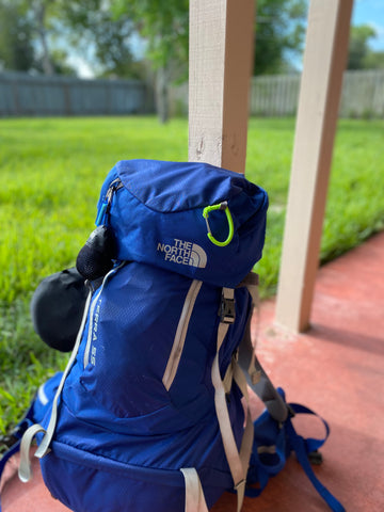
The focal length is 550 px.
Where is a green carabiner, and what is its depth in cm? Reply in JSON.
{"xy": [228, 219], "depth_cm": 88.7}
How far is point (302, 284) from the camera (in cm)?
159.9
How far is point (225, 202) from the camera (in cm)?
89.1
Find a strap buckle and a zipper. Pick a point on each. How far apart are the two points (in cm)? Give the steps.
Strap buckle: pixel (227, 307), depth ≈ 96.1 cm
Zipper: pixel (180, 334), depth ≈ 93.4 cm
Offset in the image plane ≈ 9.3 cm
Depth offset = 96.1 - 93.4 = 2.7 cm
Total distance = √(offset in the image plane² + depth offset²) = √(9.3² + 2.7²) = 9.7 cm
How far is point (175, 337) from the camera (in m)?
0.932
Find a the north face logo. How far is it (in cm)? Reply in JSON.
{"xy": [184, 253], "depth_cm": 90.3}
